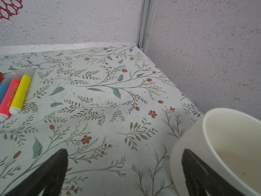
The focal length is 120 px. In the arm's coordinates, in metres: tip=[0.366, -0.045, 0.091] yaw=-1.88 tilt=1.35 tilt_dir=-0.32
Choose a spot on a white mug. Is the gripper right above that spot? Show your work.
White mug: pixel (230, 141)
Where the gripper would land: (121, 186)
Error right in the image ≈ 0.132 m
Error up in the image ≈ 0.031 m
Image right, in the arm's axes = (cos(yaw), sin(yaw)) = (cos(-1.88), sin(-1.88)) = (-0.304, -0.953)
Image up, in the arm's axes = (-sin(yaw), cos(yaw)) = (0.953, -0.304)
Move = error right * image right + error up * image up = 0.132 * (-0.304, -0.953) + 0.031 * (0.953, -0.304) = (-0.011, -0.135) m
Target = tip + move = (0.366, -0.045) + (-0.011, -0.135) = (0.355, -0.180) m
Distance to move = sqrt((-0.011)^2 + (-0.135)^2) = 0.135 m
Lined up (within 0.02 m)? 0.135 >= 0.02, so no
